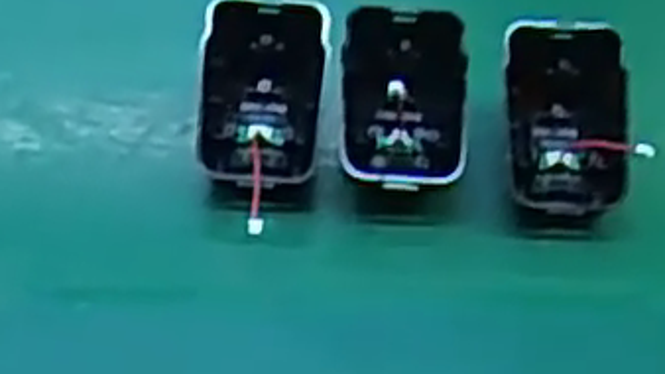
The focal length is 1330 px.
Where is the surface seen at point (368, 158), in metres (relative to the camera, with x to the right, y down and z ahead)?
(0.013, -0.010, 0.479)

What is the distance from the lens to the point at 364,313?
44.8 cm

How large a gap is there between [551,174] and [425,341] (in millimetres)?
88

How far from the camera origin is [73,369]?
42.4 centimetres

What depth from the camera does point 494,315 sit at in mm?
451

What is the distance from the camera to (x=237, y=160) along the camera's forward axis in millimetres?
483

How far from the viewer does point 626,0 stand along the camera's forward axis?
1.565 metres

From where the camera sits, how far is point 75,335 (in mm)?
433

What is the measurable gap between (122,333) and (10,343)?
0.036m

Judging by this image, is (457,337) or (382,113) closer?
(457,337)

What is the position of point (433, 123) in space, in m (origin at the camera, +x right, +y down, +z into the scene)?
(0.037, -0.023, 0.485)

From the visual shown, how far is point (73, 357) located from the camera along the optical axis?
428 mm

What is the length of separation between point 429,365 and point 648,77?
1.189 meters

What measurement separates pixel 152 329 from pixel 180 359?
0.049ft

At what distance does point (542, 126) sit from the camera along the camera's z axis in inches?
19.77

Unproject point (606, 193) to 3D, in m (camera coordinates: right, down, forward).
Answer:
(0.099, 0.003, 0.480)

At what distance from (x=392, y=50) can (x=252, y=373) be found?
135 mm

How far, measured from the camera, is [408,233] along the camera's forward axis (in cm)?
47.6

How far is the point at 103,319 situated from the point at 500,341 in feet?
0.438
